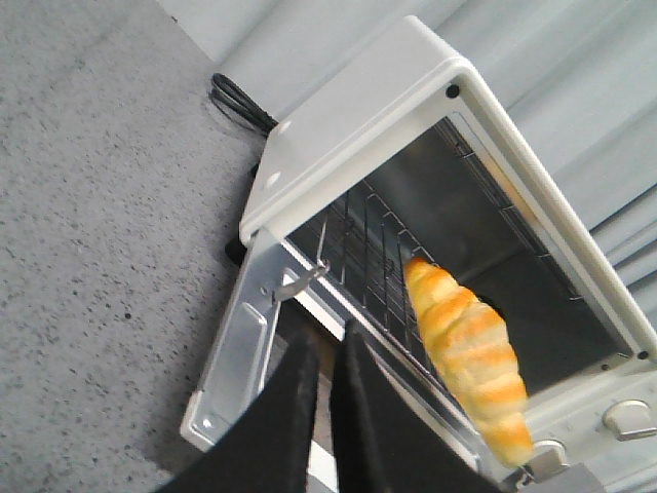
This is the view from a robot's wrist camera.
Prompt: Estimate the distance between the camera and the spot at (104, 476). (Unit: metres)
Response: approx. 0.20 m

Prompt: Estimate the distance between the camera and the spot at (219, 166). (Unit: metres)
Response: approx. 0.44 m

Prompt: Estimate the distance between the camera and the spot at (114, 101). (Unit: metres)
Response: approx. 0.37 m

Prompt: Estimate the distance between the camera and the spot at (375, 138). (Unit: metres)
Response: approx. 0.30 m

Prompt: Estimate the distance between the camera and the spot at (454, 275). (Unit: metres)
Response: approx. 0.60 m

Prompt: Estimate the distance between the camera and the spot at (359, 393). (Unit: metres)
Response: approx. 0.08 m

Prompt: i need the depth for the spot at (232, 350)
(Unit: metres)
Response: approx. 0.24 m

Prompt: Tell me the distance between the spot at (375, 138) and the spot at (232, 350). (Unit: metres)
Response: approx. 0.14 m

